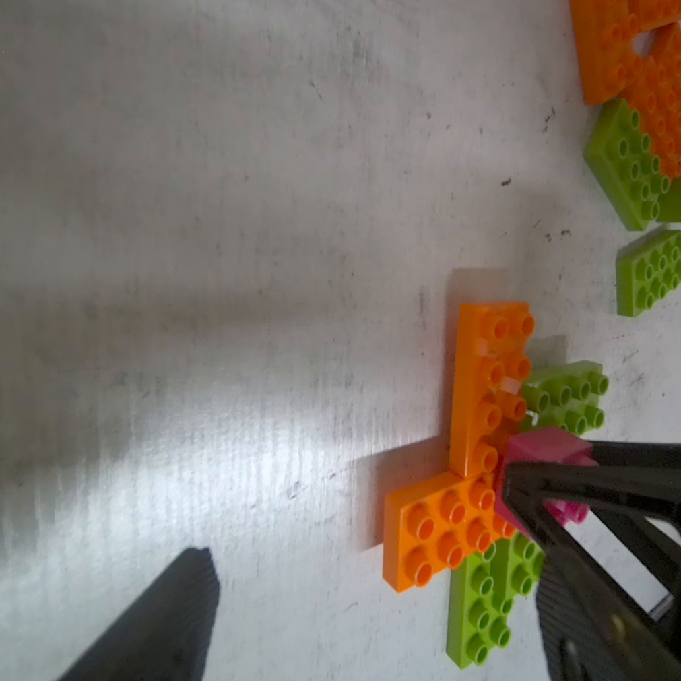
- Would choosing the small green brick near (477, 611) be an error if the request was for whichever of the small green brick near (477, 611) and the lime-green studded plastic brick near (620, 159) is further right in the image?
- Yes.
- If the lime-green studded plastic brick near (620, 159) were in the middle of the frame, which direction, left or right, would the camera turn to put the small green brick near (477, 611) there instead?
- Left.
- Using top-left origin pixel coordinates, which of the small green brick near (477, 611) or the lime-green studded plastic brick near (620, 159) has the maximum vertical coordinate?
- The small green brick.
